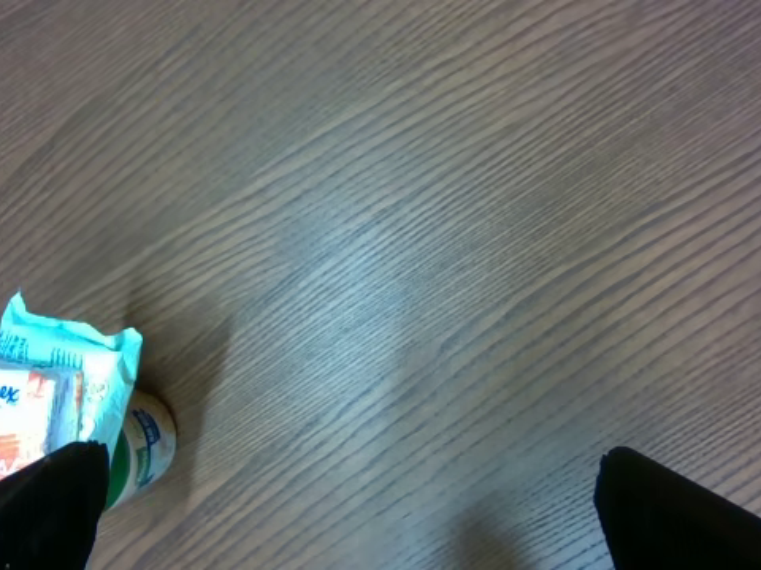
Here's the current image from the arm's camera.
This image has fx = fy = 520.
(1) What forward advance puts the fingertips level with the green packet, in millimeters? No need to be exact.
Solution: 145
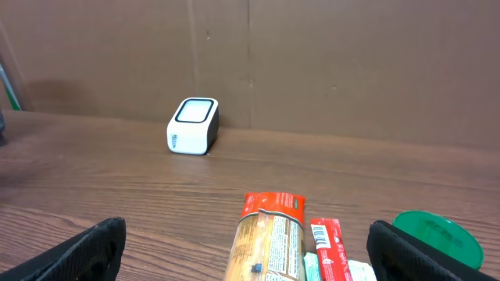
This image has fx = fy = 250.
(2) What forward advance puts the fingertips level with the red pack near (333, 265), in millimeters? No need to be exact.
Solution: 99
